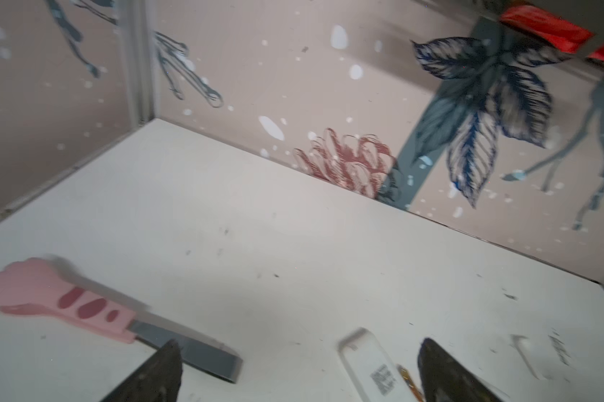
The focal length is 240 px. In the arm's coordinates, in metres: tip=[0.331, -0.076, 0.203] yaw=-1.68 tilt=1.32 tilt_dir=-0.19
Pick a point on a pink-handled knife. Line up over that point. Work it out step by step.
Pink-handled knife: at (27, 290)
Where the gripper would land: below the image
Gap right in the image ≈ -0.200 m
Gap up in the image ≈ 0.085 m
Image right, in the arm's axes = (cos(yaw), sin(yaw)) = (cos(-1.68), sin(-1.68)) = (-0.109, -0.994)
Image up, in the arm's axes = (-sin(yaw), cos(yaw)) = (0.994, -0.109)
Move = gap right · image right + gap up · image up = -0.200 · (-0.109, -0.994) + 0.085 · (0.994, -0.109) = (0.106, 0.190) m
New position = tip + move = (0.331, -0.076) + (0.106, 0.190) = (0.437, 0.114) m
Length of the move = √(0.106² + 0.190²) = 0.218 m
Lined up to begin with (within 0.02 m)? 0.218 ≥ 0.02, so no
